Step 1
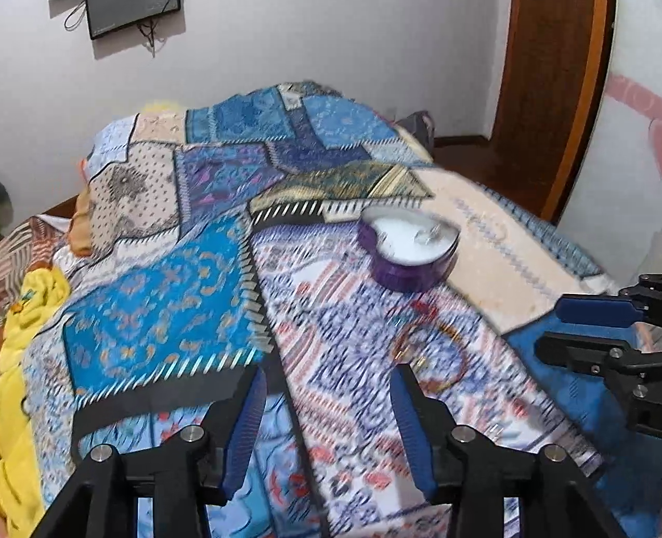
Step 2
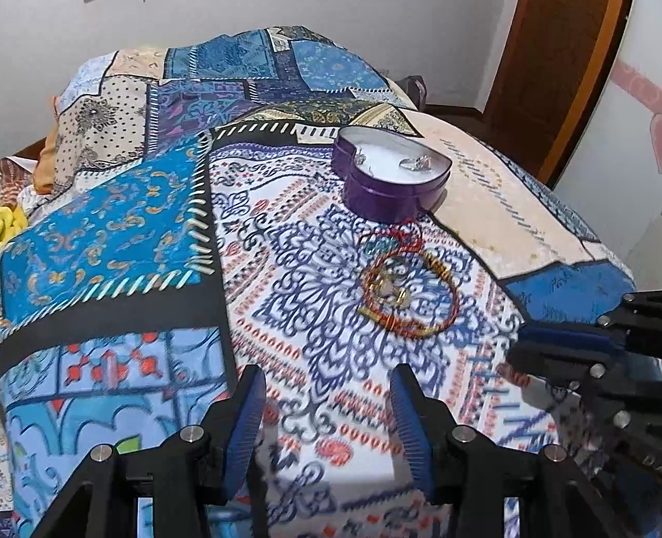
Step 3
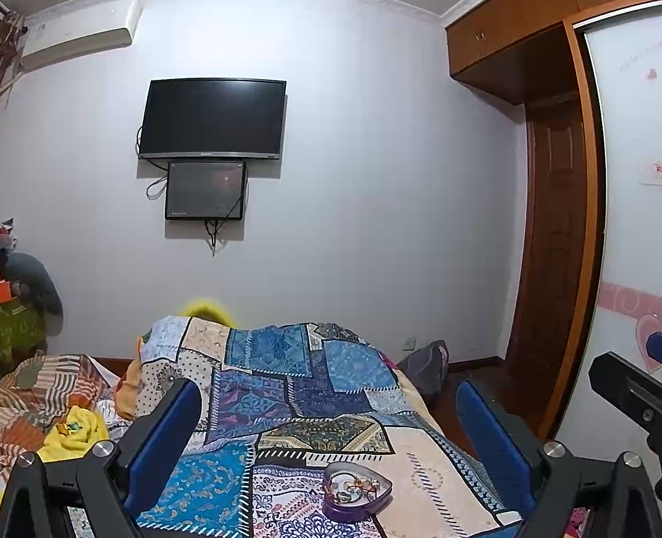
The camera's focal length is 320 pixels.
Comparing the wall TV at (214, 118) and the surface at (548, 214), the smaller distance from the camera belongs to the wall TV at (214, 118).
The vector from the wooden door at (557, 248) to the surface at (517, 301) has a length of 0.520m.
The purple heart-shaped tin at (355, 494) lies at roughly 0.353m from the camera.
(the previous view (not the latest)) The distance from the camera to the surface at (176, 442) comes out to 0.070m.
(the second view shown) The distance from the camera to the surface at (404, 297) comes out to 0.178m.
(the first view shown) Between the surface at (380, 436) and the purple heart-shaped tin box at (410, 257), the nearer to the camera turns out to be the surface at (380, 436).
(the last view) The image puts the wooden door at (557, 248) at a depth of 1.678m.
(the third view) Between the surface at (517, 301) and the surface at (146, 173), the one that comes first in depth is the surface at (146, 173).
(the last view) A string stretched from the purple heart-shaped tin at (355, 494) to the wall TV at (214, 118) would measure 1.599m.
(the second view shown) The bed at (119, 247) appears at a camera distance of 0.189m.
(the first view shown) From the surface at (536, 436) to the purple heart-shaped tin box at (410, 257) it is 0.182m.
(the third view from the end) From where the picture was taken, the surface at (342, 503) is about 0.147m away.
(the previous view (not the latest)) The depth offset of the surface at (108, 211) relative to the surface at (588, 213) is -0.698m.
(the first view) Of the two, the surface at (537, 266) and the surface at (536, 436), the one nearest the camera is the surface at (536, 436).
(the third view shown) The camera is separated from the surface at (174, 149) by 1.360m.
